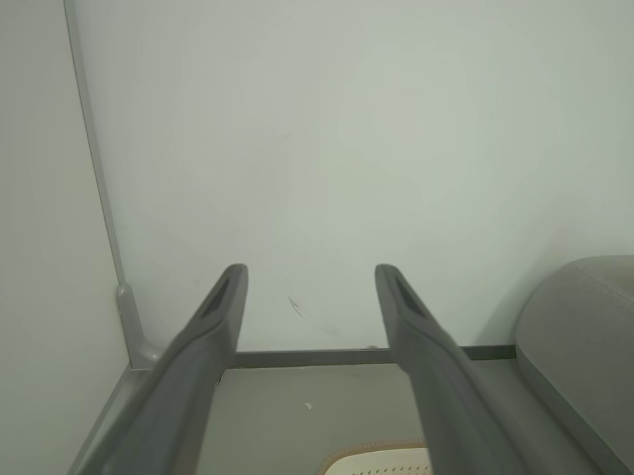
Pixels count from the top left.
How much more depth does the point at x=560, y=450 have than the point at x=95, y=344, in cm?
8.1 centimeters
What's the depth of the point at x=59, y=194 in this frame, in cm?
43.9 centimeters
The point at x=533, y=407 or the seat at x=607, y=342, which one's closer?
the seat at x=607, y=342
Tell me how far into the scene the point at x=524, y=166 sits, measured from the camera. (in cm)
61.1 centimeters
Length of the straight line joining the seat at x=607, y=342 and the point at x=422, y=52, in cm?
56.7 centimeters
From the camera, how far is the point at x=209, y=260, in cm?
63.6 centimeters
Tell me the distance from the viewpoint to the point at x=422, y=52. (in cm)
51.2 centimeters
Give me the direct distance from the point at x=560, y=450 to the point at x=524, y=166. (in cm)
55.3 centimeters
